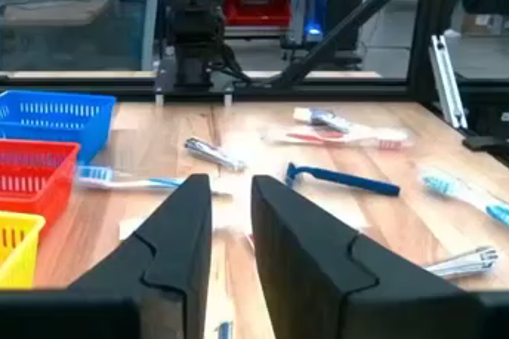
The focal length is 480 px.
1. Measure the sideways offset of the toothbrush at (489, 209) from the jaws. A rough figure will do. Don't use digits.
right twenty-seven centimetres
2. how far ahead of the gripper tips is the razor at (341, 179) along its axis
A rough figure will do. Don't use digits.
thirty-five centimetres
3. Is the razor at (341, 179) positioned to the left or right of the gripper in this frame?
right
